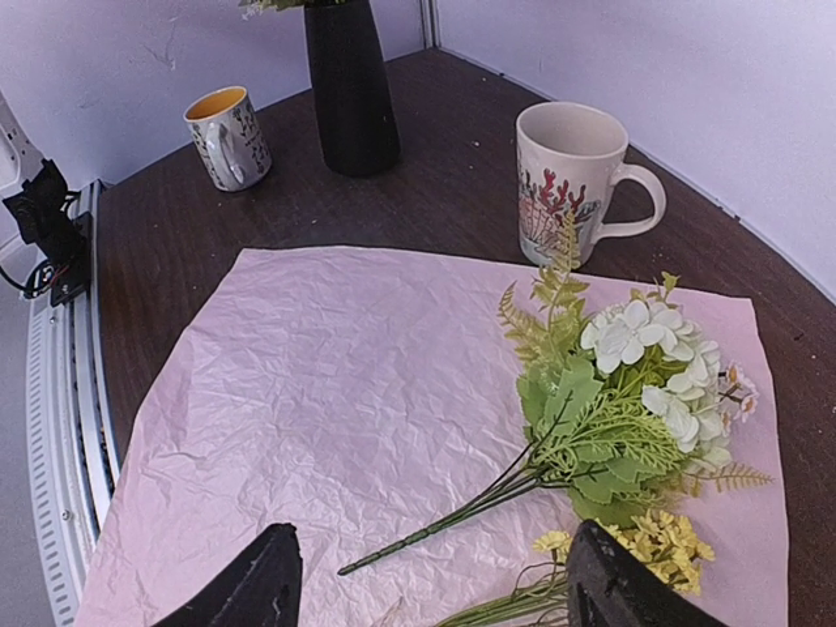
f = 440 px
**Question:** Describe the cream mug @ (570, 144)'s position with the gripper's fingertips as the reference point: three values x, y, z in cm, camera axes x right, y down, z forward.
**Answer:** (13.0, -20.5, 27.5)

